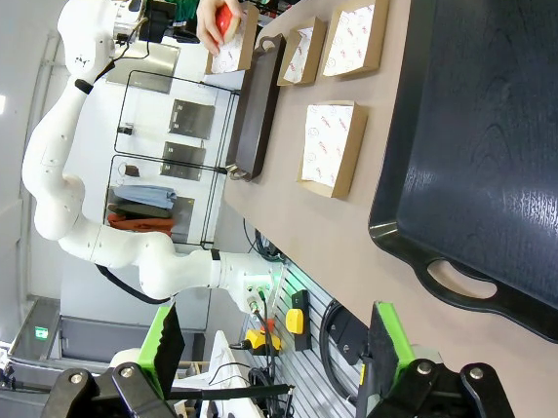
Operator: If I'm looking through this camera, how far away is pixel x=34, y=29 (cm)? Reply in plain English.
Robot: In this image, the depth of pixel x=34, y=29 is roughly 262.8 cm.
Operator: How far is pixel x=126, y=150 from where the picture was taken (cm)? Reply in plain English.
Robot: Pixel x=126, y=150 appears at a camera distance of 387.4 cm.
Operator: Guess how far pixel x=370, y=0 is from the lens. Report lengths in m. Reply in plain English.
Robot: Measured from the camera, pixel x=370, y=0 is 0.476 m away.
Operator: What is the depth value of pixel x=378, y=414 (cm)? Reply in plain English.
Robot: The range from the camera to pixel x=378, y=414 is 7.3 cm.
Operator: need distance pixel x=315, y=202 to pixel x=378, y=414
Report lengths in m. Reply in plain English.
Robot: Going straight from pixel x=315, y=202 to pixel x=378, y=414 covers 0.527 m.
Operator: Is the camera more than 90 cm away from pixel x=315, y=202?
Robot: no
